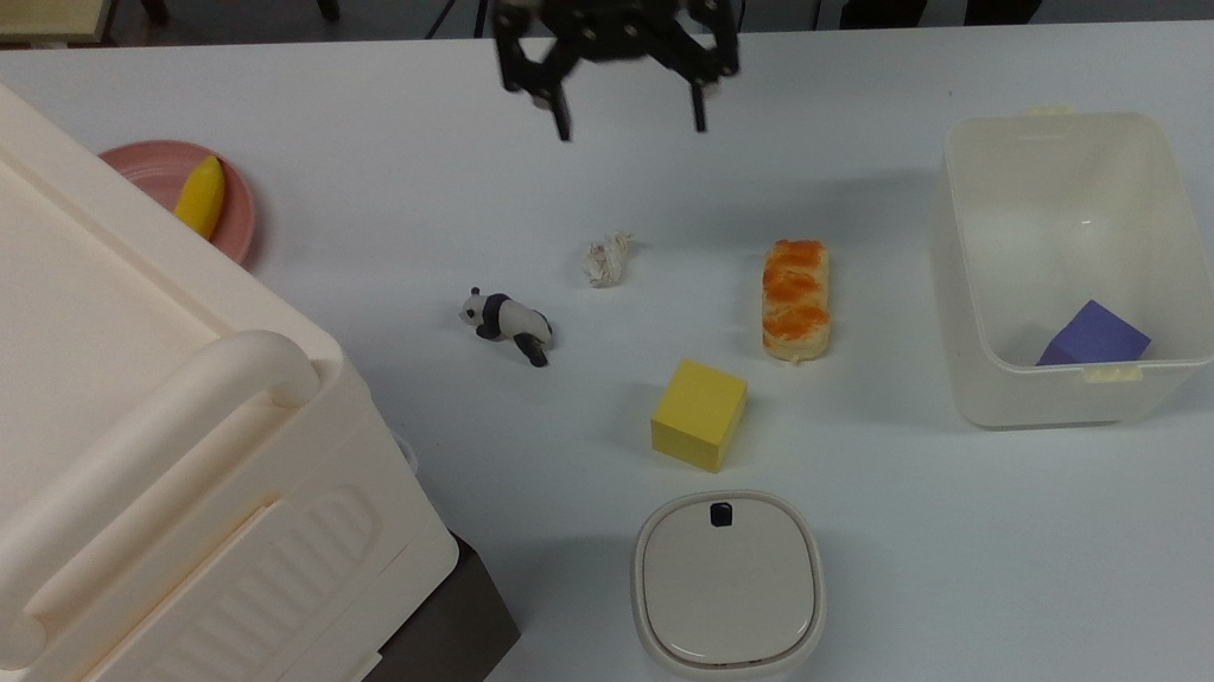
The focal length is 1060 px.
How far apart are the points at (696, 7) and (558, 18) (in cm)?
8.3
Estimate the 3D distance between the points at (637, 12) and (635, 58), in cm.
3.5
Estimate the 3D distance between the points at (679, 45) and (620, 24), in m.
0.041
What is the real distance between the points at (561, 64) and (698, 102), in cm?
9.1
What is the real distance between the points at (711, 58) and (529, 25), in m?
0.114
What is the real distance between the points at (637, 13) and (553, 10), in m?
0.050
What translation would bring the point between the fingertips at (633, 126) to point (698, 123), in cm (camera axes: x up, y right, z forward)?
-0.3, 4.5, -1.6
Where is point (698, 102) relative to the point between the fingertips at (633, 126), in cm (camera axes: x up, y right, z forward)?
0.7, 4.5, -3.0
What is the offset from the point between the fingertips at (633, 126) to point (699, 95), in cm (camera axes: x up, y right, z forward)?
1.0, 4.6, -3.5
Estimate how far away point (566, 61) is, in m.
0.655
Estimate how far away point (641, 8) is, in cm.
63.2
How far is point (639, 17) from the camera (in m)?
0.636
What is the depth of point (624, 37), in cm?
64.8
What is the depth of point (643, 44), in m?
0.645
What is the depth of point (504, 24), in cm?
63.7
